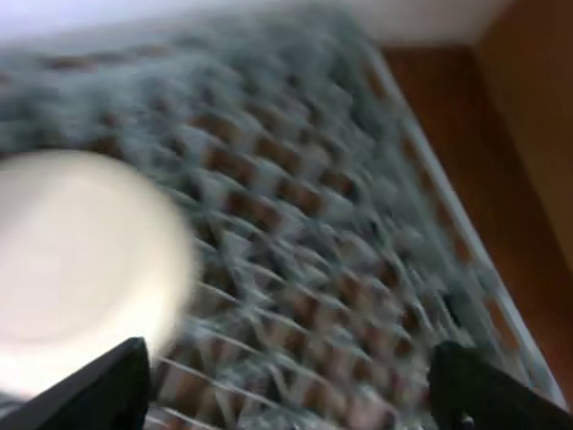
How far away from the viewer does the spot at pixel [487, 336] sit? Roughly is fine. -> 402 millimeters
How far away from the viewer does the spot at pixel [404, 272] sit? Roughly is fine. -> 427 millimeters
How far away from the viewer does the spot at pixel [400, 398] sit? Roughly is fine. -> 387 millimeters
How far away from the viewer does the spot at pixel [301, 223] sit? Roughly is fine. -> 418 millimeters
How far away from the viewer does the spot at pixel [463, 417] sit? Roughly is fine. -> 80 millimeters
